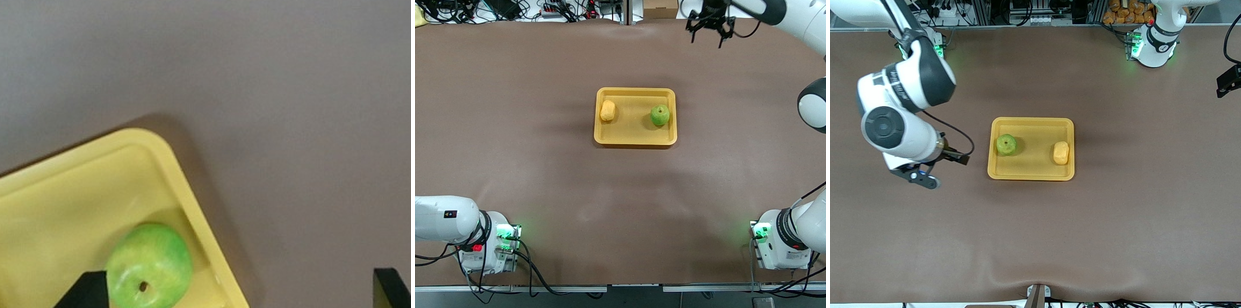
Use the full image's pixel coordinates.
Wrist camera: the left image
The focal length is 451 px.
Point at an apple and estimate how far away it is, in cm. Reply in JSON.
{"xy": [150, 269], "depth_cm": 40.2}
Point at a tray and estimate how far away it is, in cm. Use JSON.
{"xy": [36, 217], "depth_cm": 44.4}
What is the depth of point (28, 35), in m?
0.40
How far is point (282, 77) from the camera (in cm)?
43.1
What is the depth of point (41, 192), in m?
0.44
